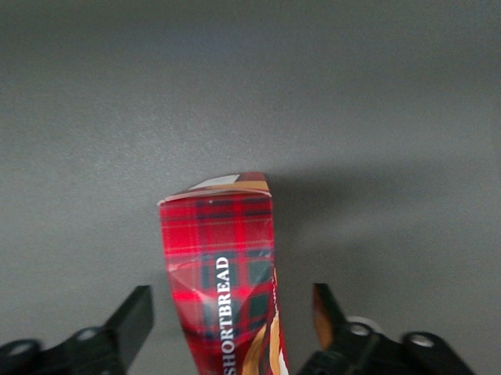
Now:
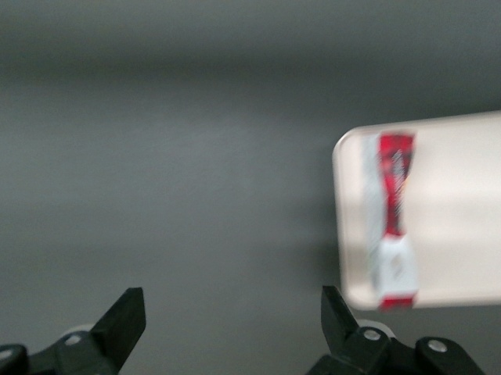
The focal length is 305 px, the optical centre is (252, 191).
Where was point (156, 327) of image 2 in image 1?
out of view
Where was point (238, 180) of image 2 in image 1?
[349, 229]
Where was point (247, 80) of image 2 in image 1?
[339, 15]
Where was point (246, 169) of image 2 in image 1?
[364, 201]
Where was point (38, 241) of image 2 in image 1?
out of view
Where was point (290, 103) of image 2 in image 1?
[434, 50]
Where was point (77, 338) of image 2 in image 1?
on the gripper
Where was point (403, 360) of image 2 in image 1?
on the gripper
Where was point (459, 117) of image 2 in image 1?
out of view
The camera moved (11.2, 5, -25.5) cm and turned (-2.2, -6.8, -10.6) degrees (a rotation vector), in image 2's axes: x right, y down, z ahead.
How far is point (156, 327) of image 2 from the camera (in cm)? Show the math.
Match in image 1: out of view, so can't triangulate
Estimated depth ≈ 50.9 cm
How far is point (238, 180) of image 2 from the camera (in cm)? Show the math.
Match in image 1: (349, 229)
Lens distortion: small
Corrected for the turn = (349, 229) rotated by (2.2, 6.8, 10.6) degrees = (382, 240)
Disparity in x = 382 - 238 = 144 px
Pixels from centre = 382 - 252 = 130 px
Depth = (focal length * move right - pixels from centre * move ahead) / disparity = (305 * 11.2 - 130 * (-25.5)) / 144 = (3416 - (-3315)) / 144 = 6731 / 144 = 46.7 cm
